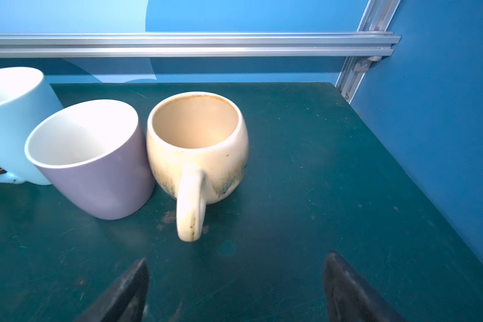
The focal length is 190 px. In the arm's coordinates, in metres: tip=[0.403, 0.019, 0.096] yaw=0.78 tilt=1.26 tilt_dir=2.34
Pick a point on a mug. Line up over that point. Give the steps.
Mug: at (197, 132)
Where the gripper would land: (222, 304)
Offset right in the image ≈ -0.028 m
Offset up in the image ≈ 0.133 m
Image right, in the arm's axes = (cos(yaw), sin(yaw)) = (cos(0.78), sin(0.78)) = (0.711, 0.703)
Image up, in the arm's axes = (-sin(yaw), cos(yaw)) = (-0.703, 0.711)
Move = offset right × image right + offset up × image up = -0.028 × (0.711, 0.703) + 0.133 × (-0.703, 0.711) = (-0.113, 0.075) m
New position = tip + move = (0.403, 0.019) + (-0.113, 0.075) = (0.290, 0.094) m
Length of the move = √((-0.113)² + 0.075²) = 0.136 m
Lined up already (within 0.02 m)? 0.136 ≥ 0.02, so no
